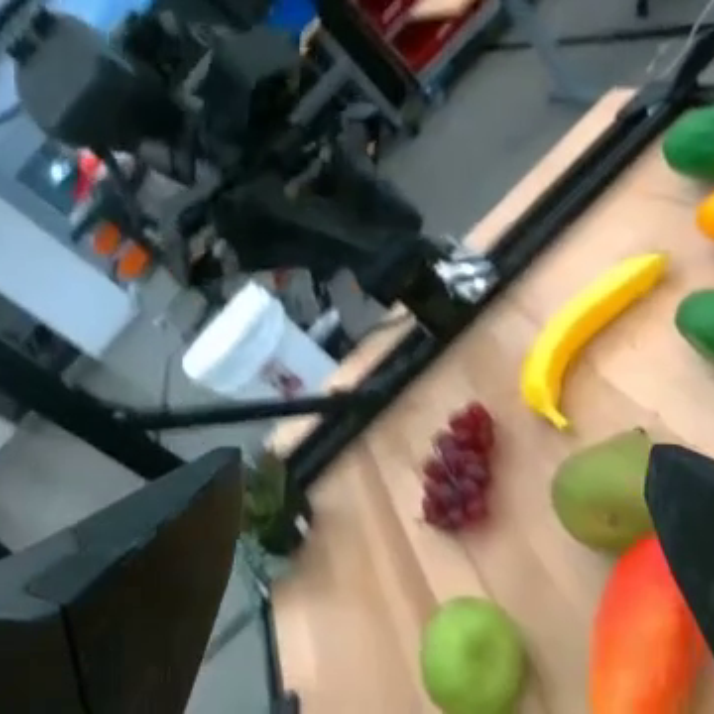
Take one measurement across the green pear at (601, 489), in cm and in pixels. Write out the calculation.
Real span: about 6.9 cm
Edge pixels: (601, 443), (601, 548)
Span in pixels = 548 - 443 = 105 px
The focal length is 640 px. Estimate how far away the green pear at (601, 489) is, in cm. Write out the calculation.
Depth = focal length * real span / span in pixels = 640 * 6.9 / 105 = 42.1 cm
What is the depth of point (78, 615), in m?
0.060
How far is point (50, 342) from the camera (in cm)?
551.4
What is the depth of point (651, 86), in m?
0.760
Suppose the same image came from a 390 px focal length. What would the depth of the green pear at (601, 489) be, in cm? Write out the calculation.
Depth = focal length * real span / span in pixels = 390 * 6.9 / 105 = 25.6 cm
